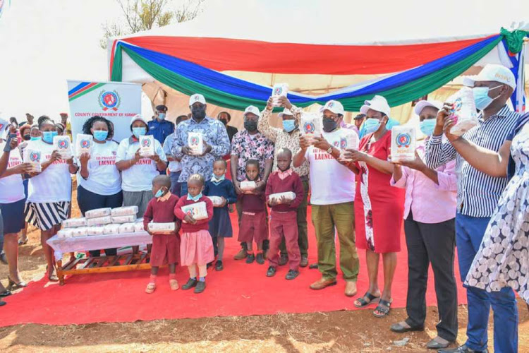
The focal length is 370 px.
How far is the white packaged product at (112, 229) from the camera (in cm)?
452.3
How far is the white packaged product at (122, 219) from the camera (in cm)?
463.7
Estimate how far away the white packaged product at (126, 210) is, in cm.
464.5
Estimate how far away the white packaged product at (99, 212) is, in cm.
462.3
